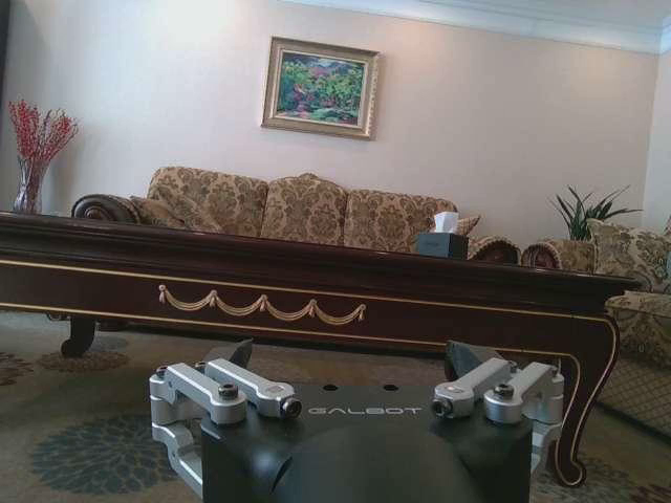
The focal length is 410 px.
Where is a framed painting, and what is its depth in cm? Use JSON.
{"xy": [320, 86], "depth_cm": 294.6}
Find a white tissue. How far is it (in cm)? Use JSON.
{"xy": [446, 220], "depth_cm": 127.7}
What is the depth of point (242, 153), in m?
2.918
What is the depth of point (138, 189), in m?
2.862
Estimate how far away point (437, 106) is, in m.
3.011
